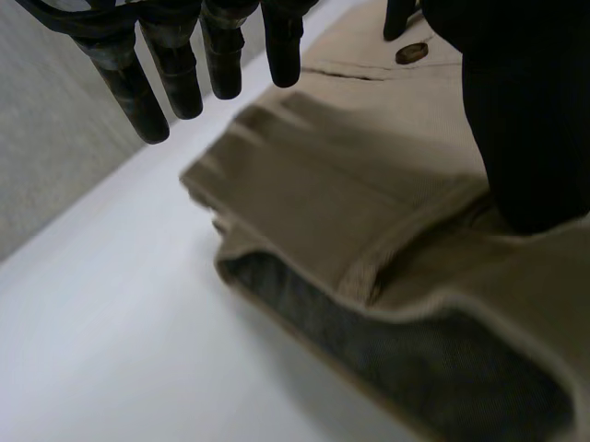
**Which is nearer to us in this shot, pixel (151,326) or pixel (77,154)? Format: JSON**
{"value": "pixel (151,326)"}

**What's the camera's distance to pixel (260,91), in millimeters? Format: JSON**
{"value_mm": 473}

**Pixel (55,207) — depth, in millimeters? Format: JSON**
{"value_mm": 557}

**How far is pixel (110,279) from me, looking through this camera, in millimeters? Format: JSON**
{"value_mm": 286}

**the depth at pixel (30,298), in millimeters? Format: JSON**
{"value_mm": 347}

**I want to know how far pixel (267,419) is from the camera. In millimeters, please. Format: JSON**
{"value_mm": 139}

